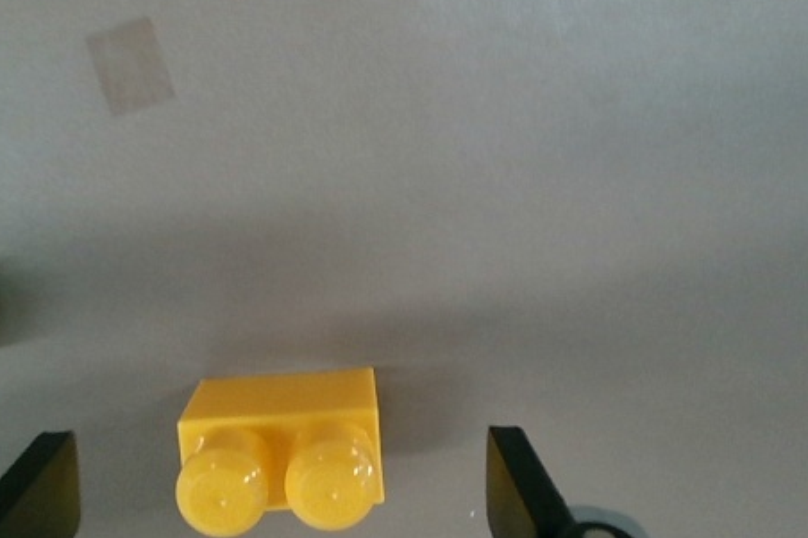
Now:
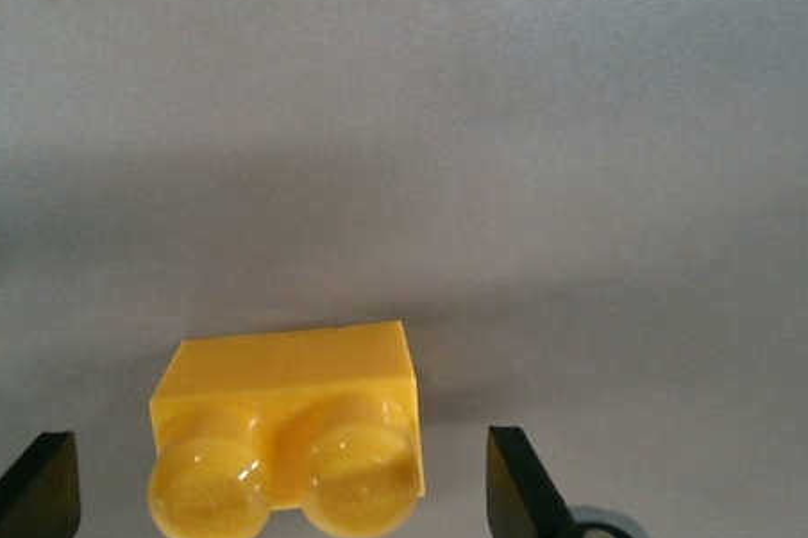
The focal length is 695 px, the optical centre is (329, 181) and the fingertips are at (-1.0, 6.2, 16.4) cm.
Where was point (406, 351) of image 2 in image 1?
[373, 389]
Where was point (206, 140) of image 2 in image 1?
[225, 223]
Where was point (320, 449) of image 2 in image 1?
[304, 461]
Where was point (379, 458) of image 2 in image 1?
[348, 468]
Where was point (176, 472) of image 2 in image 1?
[196, 477]
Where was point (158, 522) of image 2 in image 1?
[183, 513]
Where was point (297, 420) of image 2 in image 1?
[287, 439]
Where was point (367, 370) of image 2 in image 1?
[341, 404]
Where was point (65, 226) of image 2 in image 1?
[114, 286]
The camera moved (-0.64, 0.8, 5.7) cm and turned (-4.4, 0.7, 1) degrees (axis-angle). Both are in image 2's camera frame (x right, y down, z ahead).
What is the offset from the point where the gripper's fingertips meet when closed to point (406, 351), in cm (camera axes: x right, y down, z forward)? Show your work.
Same point in image 1: (373, 389)
Lens distortion: small
Corrected for the turn = (373, 389) rotated by (4.4, -0.7, -1) degrees = (367, 331)
Parallax in x = 367 - 406 = -39 px
Pixels from centre = 367 - 329 = 38 px
Depth = (focal length * move right - pixels from centre * move ahead) / parallax = (695 * (-0.64) - 38 * 5.7) / (-39) = (-444.8 - 216.6) / (-39) = -661.4 / (-39) = 17.0 cm
Right of the camera = (x - centre x) * depth / focal length = (406 - 329) * 17.0 / 695 = 1.9 cm
Down from the camera = (y - centre y) * depth / focal length = (351 - 181) * 17.0 / 695 = 4.2 cm
Offset = (right, down, depth) - fingertips = (1.9, 4.2, 17.0) - (-1.0, 6.2, 16.4) = (2.9, -2.0, 0.6) cm
Would the fingertips close on that exact spot? no
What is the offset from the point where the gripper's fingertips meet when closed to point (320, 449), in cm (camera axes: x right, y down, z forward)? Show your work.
Same point in image 1: (304, 461)
Lens distortion: small
Corrected for the turn = (304, 461) rotated by (4.4, -0.7, -1) degrees = (301, 401)
Parallax in y = 401 - 449 = -48 px
Pixels from centre = 401 - 181 = 220 px
Depth = (focal length * move down - pixels from centre * move ahead) / parallax = (695 * 0.8 - 220 * 5.7) / (-48) = (556 - 1254) / (-48) = -698 / (-48) = 14.5 cm
Right of the camera = (x - centre x) * depth / focal length = (320 - 329) * 14.5 / 695 = -0.2 cm
Down from the camera = (y - centre y) * depth / focal length = (449 - 181) * 14.5 / 695 = 5.6 cm
Offset = (right, down, depth) - fingertips = (-0.2, 5.6, 14.5) - (-1.0, 6.2, 16.4) = (0.8, -0.6, -1.9) cm
Would the fingertips close on that exact spot? yes
